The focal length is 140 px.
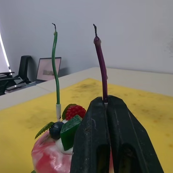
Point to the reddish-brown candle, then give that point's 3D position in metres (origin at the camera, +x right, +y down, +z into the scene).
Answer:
[101, 64], at (0.010, -0.014, 0.092)

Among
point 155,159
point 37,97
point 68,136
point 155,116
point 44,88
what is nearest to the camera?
point 155,159

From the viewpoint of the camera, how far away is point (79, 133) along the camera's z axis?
0.064 m

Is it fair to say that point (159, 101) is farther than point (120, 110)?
Yes

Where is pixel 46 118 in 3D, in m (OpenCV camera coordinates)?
(-0.087, 0.071, 0.313)

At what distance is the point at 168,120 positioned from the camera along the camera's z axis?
244mm

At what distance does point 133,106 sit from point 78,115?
0.222 m

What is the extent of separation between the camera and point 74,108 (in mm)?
136

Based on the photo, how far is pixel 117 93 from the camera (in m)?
0.398

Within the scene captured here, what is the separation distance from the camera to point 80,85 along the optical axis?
0.512m

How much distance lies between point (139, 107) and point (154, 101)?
0.161 ft

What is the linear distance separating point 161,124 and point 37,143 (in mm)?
205

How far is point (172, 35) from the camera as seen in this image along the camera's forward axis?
0.526 meters

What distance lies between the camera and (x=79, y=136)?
0.063 metres

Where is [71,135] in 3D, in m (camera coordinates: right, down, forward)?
(-0.011, 0.037, 0.107)

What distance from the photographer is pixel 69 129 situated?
108mm

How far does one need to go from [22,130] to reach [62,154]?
0.206 metres

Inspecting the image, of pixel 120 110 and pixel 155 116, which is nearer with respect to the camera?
pixel 120 110
